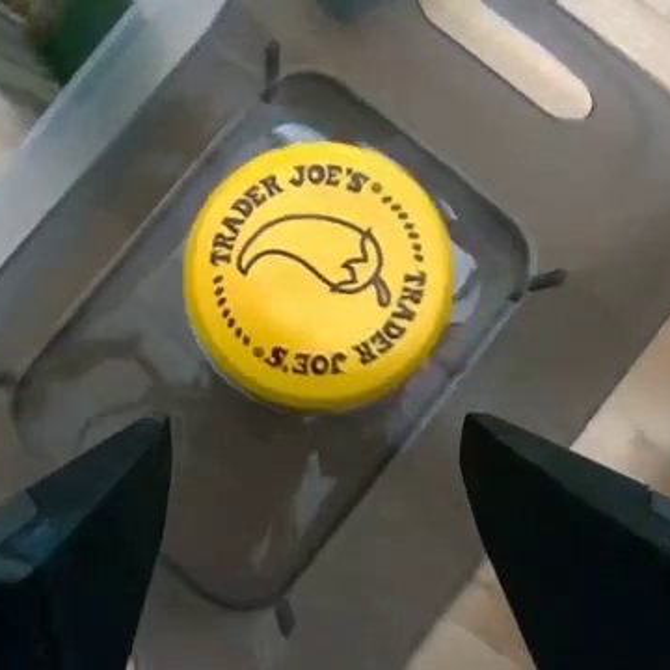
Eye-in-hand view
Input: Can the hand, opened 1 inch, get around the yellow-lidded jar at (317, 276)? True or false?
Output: false
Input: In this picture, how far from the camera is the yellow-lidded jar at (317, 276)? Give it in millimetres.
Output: 109 millimetres
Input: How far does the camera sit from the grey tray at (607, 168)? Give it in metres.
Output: 0.232 metres
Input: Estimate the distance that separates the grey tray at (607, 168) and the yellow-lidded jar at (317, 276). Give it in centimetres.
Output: 18.1 centimetres
